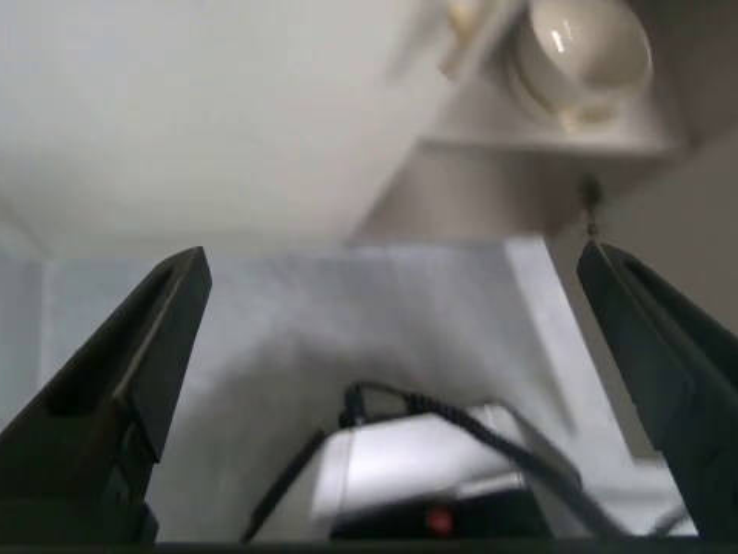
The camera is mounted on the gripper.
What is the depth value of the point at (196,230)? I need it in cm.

62 cm.

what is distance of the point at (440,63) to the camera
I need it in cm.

39 cm.

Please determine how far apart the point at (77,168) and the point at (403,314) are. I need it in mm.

582 mm.

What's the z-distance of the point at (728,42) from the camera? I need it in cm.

56 cm.

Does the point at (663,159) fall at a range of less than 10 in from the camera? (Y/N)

N.

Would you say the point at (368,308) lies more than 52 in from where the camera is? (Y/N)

N.

